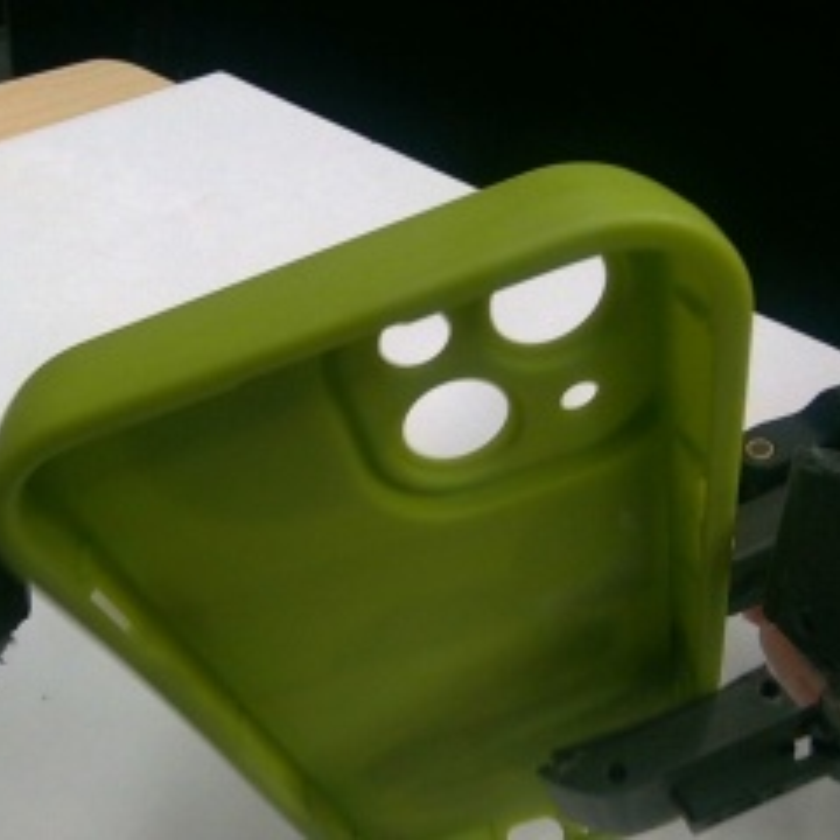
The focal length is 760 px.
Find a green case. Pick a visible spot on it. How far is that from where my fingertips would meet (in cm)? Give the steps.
Where the fingertips would meet: at (393, 470), depth ≈ 11.4 cm
Green case: at (407, 600), depth ≈ 11.1 cm
Ahead = object depth - fingertip depth = 11.1 - 11.4 = -0.3 cm
Right of the fingertips ≈ 0.2 cm
Down from the fingertips ≈ 1.9 cm
Distance = √(ahead² + right² + down²) = √((-0.3)² + 0.2² + 1.9²) = 1.9 cm
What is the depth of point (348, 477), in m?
0.099
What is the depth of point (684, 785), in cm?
11.7
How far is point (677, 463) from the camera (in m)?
0.099
